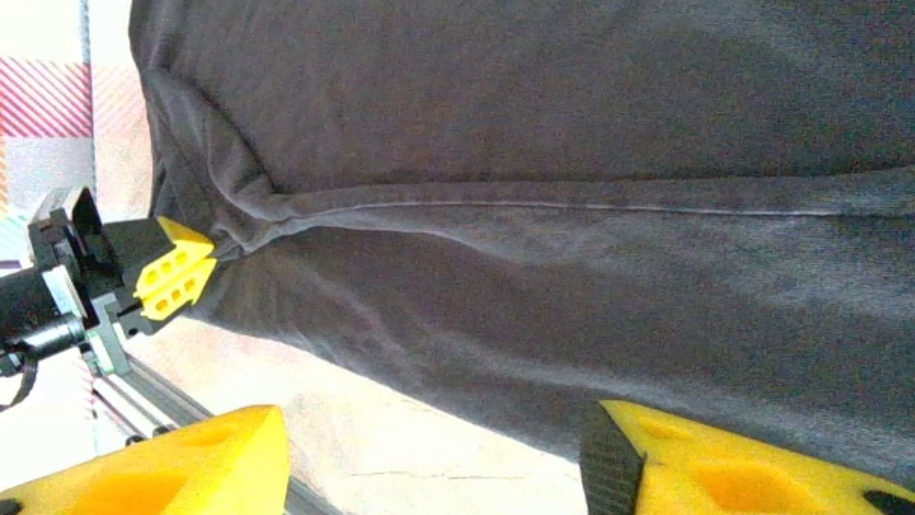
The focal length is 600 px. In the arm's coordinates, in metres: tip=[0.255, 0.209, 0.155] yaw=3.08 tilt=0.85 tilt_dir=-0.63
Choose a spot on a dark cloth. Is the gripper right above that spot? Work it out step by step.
Dark cloth: at (533, 133)
Where the gripper would land: (732, 300)
Offset right in the image ≈ -0.078 m
Offset up in the image ≈ 0.060 m
Image right, in the arm's axes = (cos(yaw), sin(yaw)) = (cos(3.08), sin(3.08)) = (-0.998, 0.062)
Image up, in the arm's axes = (-sin(yaw), cos(yaw)) = (-0.062, -0.998)
Move = offset right × image right + offset up × image up = -0.078 × (-0.998, 0.062) + 0.060 × (-0.062, -0.998) = (0.074, -0.065) m
Goal = tip + move = (0.255, 0.209) + (0.074, -0.065) = (0.329, 0.144) m
Length of the move = √(0.074² + (-0.065)²) = 0.098 m
Lined up (within 0.02 m)? 0.098 ≥ 0.02, so no
